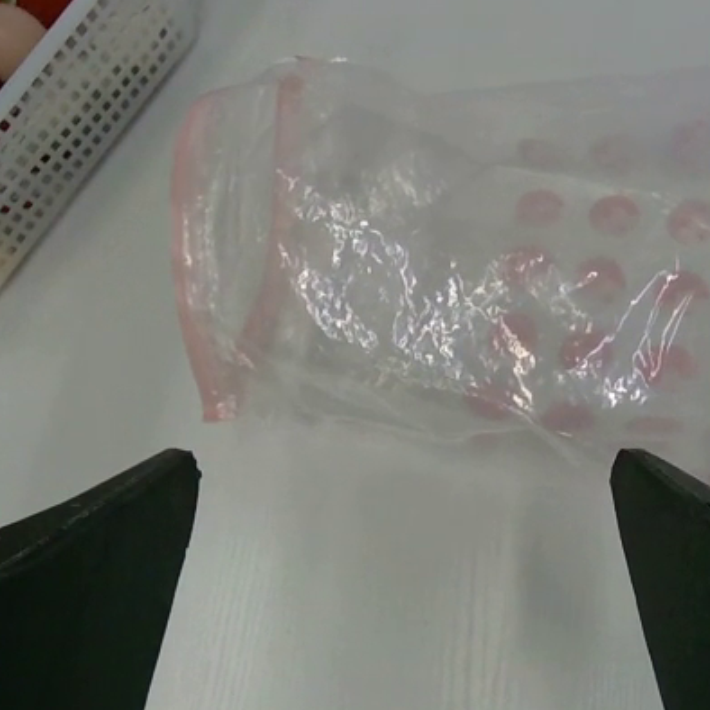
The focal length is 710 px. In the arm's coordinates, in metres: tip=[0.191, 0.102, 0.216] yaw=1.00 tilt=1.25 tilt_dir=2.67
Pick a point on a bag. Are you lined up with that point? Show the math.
Bag: pixel (602, 265)
Spot straight below the gripper: (528, 559)
Offset right in the picture ≈ 0.047 m
Offset up in the picture ≈ 0.148 m
Picture right, in the arm's axes = (cos(yaw), sin(yaw)) = (cos(1.00), sin(1.00)) = (0.540, 0.841)
Picture up, in the arm's axes = (-sin(yaw), cos(yaw)) = (-0.841, 0.540)
Move = offset right × picture right + offset up × picture up = 0.047 × (0.540, 0.841) + 0.148 × (-0.841, 0.540) = (-0.099, 0.119) m
Goal = tip + move = (0.191, 0.102) + (-0.099, 0.119) = (0.092, 0.221) m
Length of the move = √((-0.099)² + 0.119²) = 0.155 m
Lined up (within 0.02 m)? 0.155 ≥ 0.02, so no
